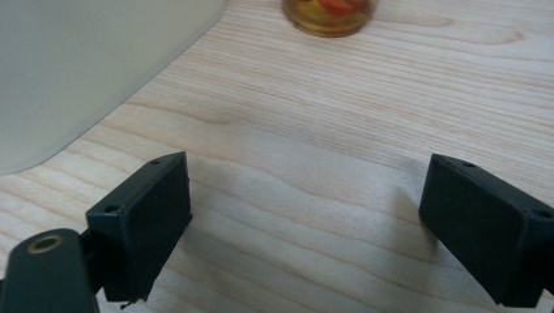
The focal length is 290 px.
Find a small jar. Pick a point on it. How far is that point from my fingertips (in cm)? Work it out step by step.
Where the fingertips would meet: at (299, 172), depth ≈ 11.2 cm
Small jar: at (325, 17), depth ≈ 13.4 cm
Forward = object depth − fingertip depth = 13.4 − 11.2 = 2.2 cm
Right of the fingertips ≈ 1.5 cm
Down from the fingertips ≈ -7.2 cm
Distance = √(forward² + right² + down²) = √(2.2² + 1.5² + (-7.2)²) = 7.7 cm
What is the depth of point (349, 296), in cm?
8.9
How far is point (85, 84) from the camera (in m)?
0.113
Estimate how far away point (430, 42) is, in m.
0.140
